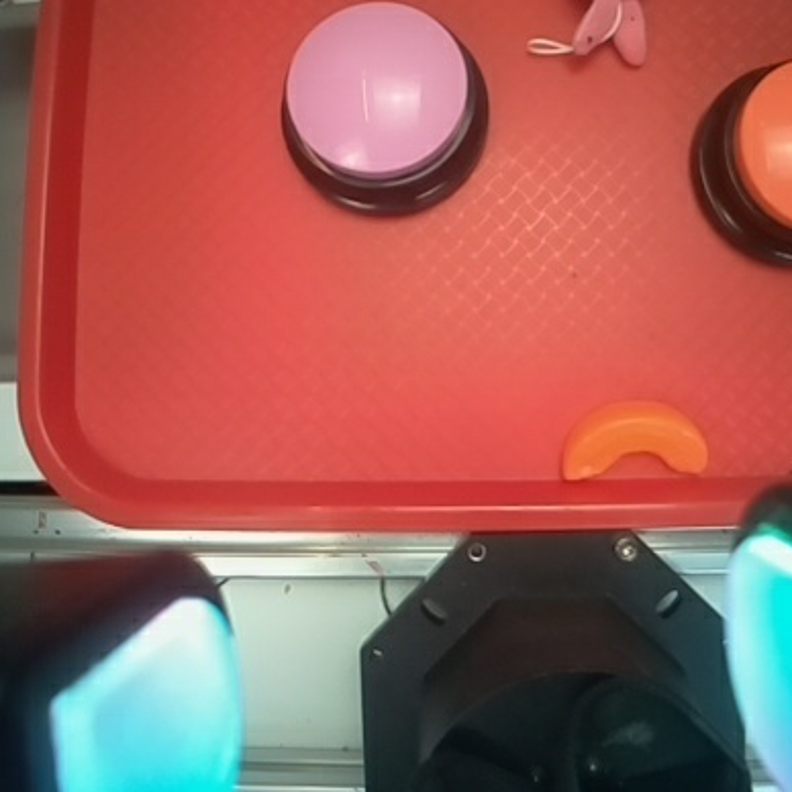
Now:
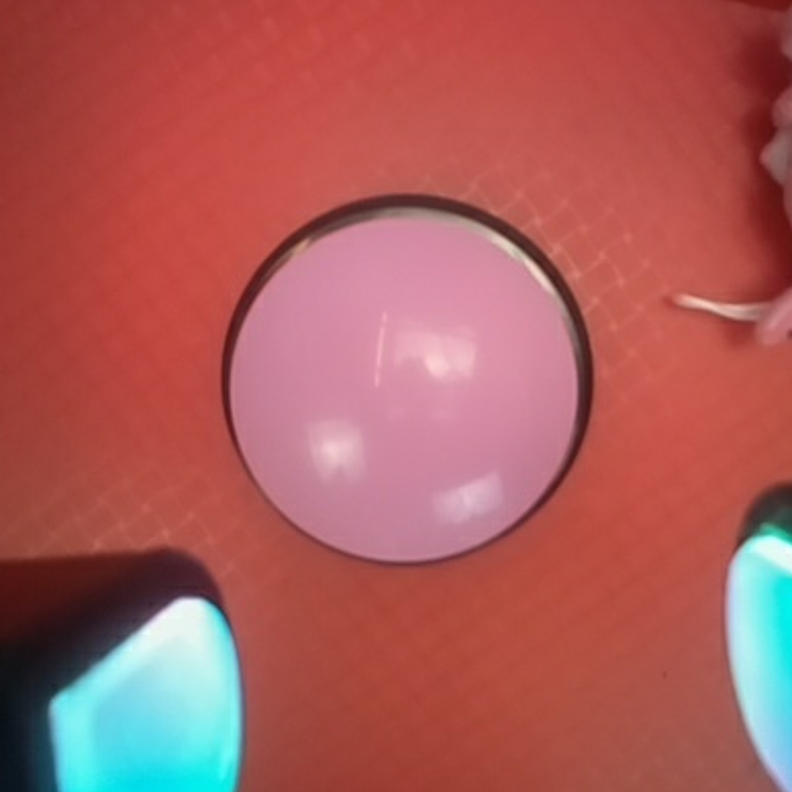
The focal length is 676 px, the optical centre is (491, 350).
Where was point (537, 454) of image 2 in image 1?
[451, 106]
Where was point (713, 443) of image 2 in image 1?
[572, 128]
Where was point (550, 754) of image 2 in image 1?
[511, 335]
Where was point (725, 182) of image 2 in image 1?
out of view
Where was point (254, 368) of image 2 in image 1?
[299, 88]
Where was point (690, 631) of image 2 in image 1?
[583, 243]
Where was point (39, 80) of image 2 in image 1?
[165, 5]
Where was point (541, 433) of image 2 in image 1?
[452, 95]
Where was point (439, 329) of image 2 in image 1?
[390, 53]
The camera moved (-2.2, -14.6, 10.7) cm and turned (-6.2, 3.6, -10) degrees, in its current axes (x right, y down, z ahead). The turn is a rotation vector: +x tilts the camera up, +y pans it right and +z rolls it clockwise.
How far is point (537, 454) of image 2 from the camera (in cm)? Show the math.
Match in image 1: (451, 106)
Lens distortion: small
Without the rotation = (451, 106) rotated by (6.2, -3.6, 10) degrees = (457, 12)
Shift in y = 12 - 454 = -442 px
Pixels from centre = 12 - 350 = -338 px
Depth = (focal length * move down - pixels from centre * move ahead) / shift = (676 * (-14.6) - (-338) * 10.7) / (-442) = (-9869.6 - (-3616.6)) / (-442) = -6253 / (-442) = 14.1 cm
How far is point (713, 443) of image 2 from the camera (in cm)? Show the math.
Match in image 1: (572, 128)
Lens distortion: small
Without the rotation = (572, 128) rotated by (6.2, -3.6, 10) degrees = (577, 61)
Shift in y = 61 - 443 = -382 px
Pixels from centre = 61 - 350 = -289 px
Depth = (focal length * move down - pixels from centre * move ahead) / shift = (676 * (-14.6) - (-289) * 10.7) / (-382) = (-9869.6 - (-3092.3)) / (-382) = -6777.3 / (-382) = 17.7 cm
